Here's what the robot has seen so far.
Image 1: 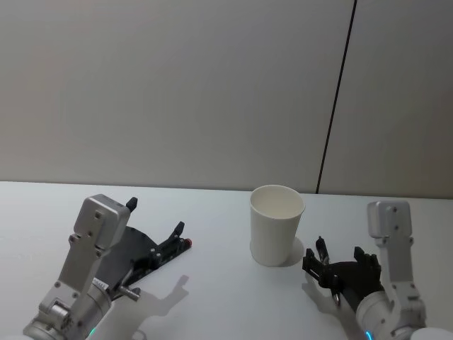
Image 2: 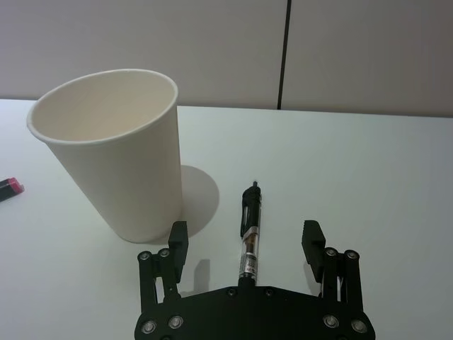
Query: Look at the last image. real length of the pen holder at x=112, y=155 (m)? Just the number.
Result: 0.118
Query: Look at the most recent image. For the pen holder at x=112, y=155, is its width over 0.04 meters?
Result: yes
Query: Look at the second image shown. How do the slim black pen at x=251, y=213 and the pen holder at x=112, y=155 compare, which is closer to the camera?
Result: pen holder
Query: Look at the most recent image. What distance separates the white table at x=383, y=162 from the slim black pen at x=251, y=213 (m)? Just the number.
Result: 0.158
